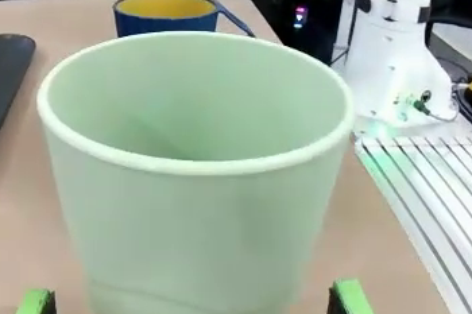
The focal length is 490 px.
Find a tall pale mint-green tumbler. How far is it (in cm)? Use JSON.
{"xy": [197, 143], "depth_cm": 17.5}
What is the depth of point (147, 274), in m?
0.115
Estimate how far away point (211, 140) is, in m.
0.173
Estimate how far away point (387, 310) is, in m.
0.260
